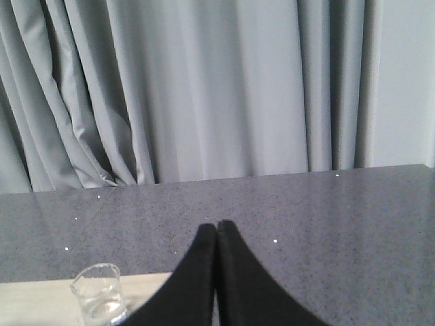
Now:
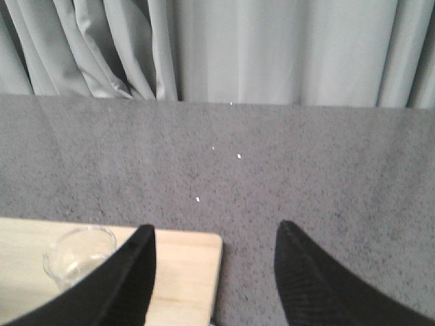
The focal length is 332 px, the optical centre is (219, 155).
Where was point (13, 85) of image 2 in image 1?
[16, 186]
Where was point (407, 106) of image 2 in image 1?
[332, 169]
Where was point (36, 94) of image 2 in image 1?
[35, 191]
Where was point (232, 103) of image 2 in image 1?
[198, 180]
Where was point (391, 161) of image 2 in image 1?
[318, 208]
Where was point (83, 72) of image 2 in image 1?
[77, 169]
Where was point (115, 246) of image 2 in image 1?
[115, 288]
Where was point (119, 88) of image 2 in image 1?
[106, 178]
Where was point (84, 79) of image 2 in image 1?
[77, 174]
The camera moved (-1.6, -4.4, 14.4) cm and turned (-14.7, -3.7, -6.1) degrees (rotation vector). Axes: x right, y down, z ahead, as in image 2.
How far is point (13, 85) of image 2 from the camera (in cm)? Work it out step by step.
In image 1: (16, 186)
Lens distortion: small
Without the rotation = (16, 186) rotated by (14.7, 3.7, 6.1) degrees = (44, 80)
Shift in x = 44 - 13 = 31 px
Pixels from centre = 44 - 219 = -175 px
Depth = (focal length · move right - pixels from centre · move ahead) / shift = (332 · (-1.6) - (-175) · 14.4) / 31 = (-531.2 - (-2520)) / 31 = 1988.8 / 31 = 64.2 cm
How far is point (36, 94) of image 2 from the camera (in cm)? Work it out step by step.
In image 1: (35, 191)
Lens distortion: small
Without the rotation = (35, 191) rotated by (14.7, 3.7, 6.1) degrees = (62, 87)
Shift in x = 62 - 36 = 26 px
Pixels from centre = 62 - 219 = -157 px
Depth = (focal length · move right - pixels from centre · move ahead) / shift = (332 · (-1.6) - (-157) · 14.4) / 26 = (-531.2 - (-2260.8)) / 26 = 1729.6 / 26 = 66.5 cm
